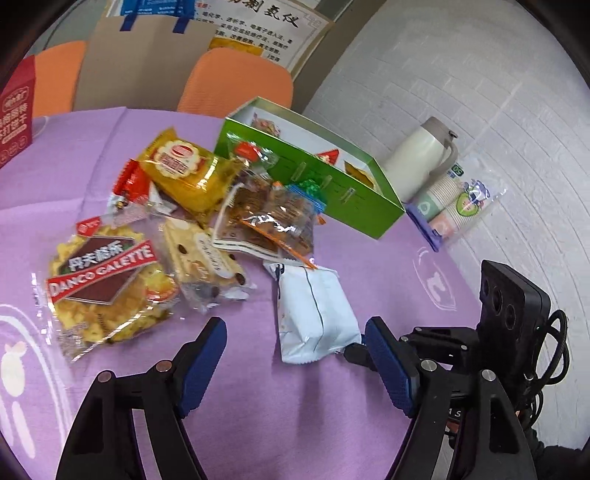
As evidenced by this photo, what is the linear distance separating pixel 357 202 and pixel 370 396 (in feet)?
0.79

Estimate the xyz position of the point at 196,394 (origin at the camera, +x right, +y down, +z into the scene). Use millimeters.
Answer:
(-38, 51, 69)

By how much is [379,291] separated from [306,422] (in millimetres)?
187

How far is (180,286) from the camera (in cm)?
12.9

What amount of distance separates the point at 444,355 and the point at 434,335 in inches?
0.89

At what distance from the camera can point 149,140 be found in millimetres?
235

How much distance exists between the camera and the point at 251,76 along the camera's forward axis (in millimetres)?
519

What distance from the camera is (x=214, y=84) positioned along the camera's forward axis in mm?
475

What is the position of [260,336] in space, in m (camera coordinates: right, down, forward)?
(-0.027, 0.059, 0.165)

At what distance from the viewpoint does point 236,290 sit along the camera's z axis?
0.16 metres

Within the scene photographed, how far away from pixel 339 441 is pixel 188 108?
2.441ft

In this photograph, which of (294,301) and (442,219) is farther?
(442,219)

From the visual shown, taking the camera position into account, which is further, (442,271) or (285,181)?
(442,271)

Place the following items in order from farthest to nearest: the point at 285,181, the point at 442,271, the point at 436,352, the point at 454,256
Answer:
the point at 454,256, the point at 442,271, the point at 285,181, the point at 436,352

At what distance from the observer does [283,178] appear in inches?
10.92

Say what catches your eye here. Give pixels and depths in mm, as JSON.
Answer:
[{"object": "green box", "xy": [332, 185], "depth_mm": 282}]

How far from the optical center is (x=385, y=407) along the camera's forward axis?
0.17 m

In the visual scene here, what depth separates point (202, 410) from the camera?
11.1 cm
